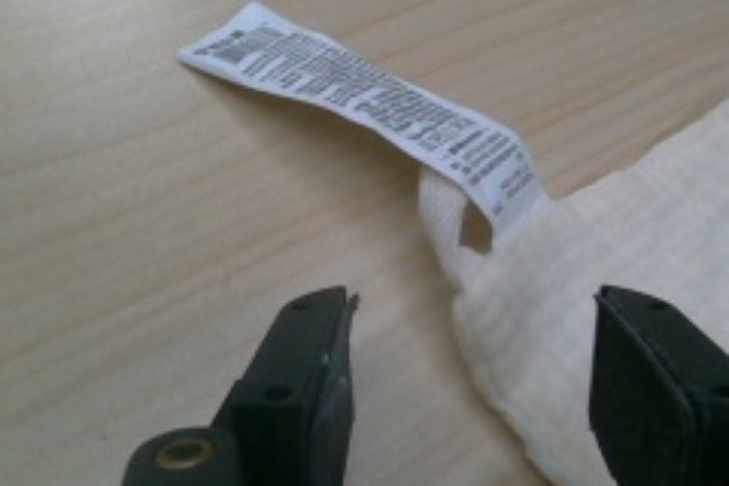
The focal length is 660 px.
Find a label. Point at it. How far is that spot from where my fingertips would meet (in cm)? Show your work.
Where the fingertips would meet: pixel (466, 341), depth ≈ 11.4 cm
Label: pixel (375, 95), depth ≈ 15.0 cm
Forward = object depth - fingertip depth = 15.0 - 11.4 = 3.6 cm
Right of the fingertips ≈ -1.8 cm
Down from the fingertips ≈ -5.4 cm
Total distance = √(forward² + right² + down²) = √(3.6² + (-1.8)² + (-5.4)²) = 6.7 cm
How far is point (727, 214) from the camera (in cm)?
17.1
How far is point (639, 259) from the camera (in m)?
0.156
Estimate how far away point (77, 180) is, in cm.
13.1
